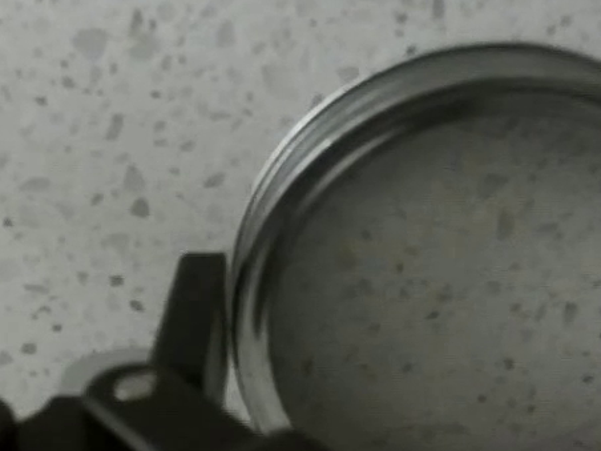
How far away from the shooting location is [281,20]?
153 millimetres

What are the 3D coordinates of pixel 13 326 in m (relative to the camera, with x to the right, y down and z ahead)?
(-0.051, 0.018, 0.173)

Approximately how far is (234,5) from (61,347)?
6.9 centimetres

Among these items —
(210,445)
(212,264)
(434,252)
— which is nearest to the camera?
(210,445)

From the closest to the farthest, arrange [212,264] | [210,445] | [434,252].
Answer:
1. [210,445]
2. [212,264]
3. [434,252]

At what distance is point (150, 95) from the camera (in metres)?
0.157

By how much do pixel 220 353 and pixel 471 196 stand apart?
5.2 centimetres

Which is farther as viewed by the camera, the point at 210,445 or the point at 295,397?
the point at 295,397

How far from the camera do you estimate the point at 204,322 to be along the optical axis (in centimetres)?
13.3

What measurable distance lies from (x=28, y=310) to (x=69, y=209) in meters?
0.021

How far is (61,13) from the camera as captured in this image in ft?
0.497

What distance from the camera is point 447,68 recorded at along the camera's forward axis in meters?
0.154

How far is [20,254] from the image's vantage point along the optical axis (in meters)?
0.168

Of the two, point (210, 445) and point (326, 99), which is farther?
point (326, 99)

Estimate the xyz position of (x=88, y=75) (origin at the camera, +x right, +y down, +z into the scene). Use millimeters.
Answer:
(-34, -24, 156)

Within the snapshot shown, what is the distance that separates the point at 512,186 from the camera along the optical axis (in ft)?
0.545

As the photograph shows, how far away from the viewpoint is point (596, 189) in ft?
0.547

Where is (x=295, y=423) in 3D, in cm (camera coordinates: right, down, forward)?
(-0.1, 3.7, 18.4)

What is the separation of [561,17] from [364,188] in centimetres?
4.2

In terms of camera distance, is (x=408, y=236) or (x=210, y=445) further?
(x=408, y=236)

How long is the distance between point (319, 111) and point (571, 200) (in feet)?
0.152

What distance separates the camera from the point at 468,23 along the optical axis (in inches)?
6.09
